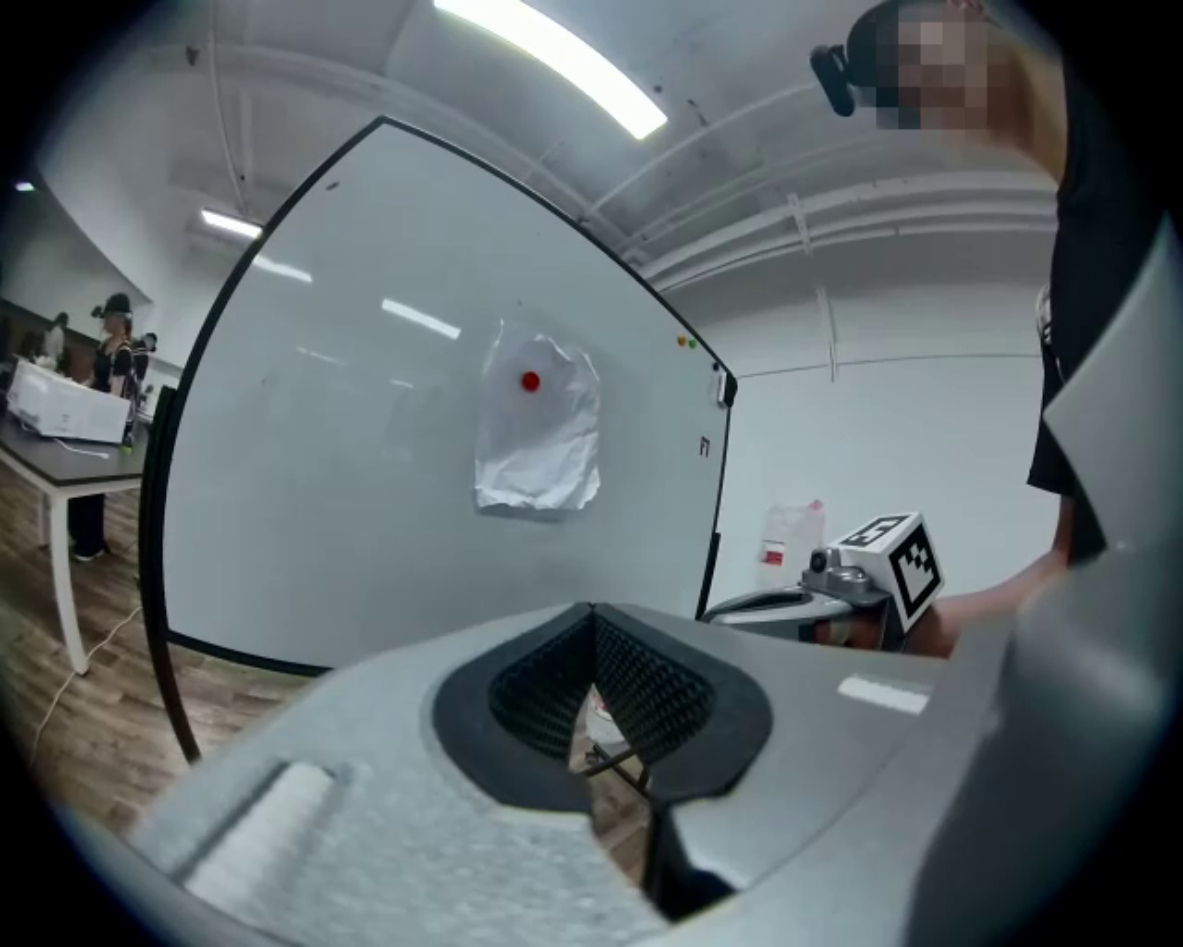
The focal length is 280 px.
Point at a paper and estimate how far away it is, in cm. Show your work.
Pixel: (538, 435)
Opposite edges: (478, 416), (597, 424)
Apparent span = sqrt((597 - 478)^2 + (424 - 416)^2) = 119 px
Real span ≈ 20.5 cm
Depth = focal length * real span / apparent span = 280 * 20.5 / 119 = 48.2 cm
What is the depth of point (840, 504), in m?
1.068
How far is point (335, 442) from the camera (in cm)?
27.7
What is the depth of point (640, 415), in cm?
61.8
